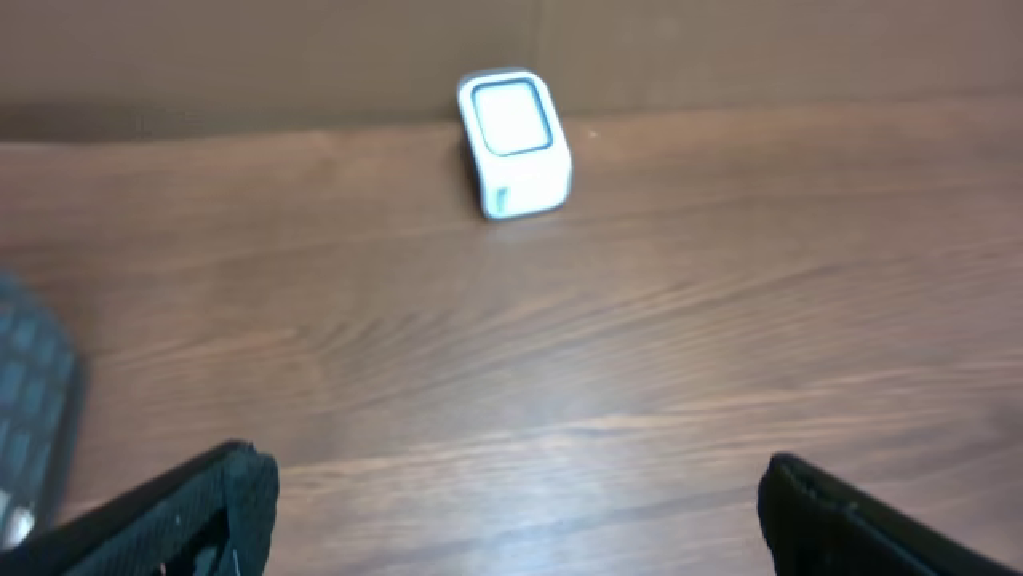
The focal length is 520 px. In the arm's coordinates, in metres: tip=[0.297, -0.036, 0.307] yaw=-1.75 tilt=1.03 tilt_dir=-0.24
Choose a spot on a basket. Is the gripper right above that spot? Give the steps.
Basket: pixel (29, 420)
Going straight down, the gripper lands: below the image
Gap right in the image: about -0.280 m
Gap up in the image: about 0.080 m
Image right, in the arm's axes = (cos(yaw), sin(yaw)) = (cos(-1.75), sin(-1.75)) = (-0.178, -0.984)
Image up, in the arm's axes = (-sin(yaw), cos(yaw)) = (0.984, -0.178)
Move = gap right * image right + gap up * image up = -0.280 * (-0.178, -0.984) + 0.080 * (0.984, -0.178) = (0.129, 0.261) m
Target = tip + move = (0.297, -0.036) + (0.129, 0.261) = (0.426, 0.225) m
Length of the move = sqrt(0.129^2 + 0.261^2) = 0.291 m
Lined up (within 0.02 m)? 0.291 >= 0.02, so no
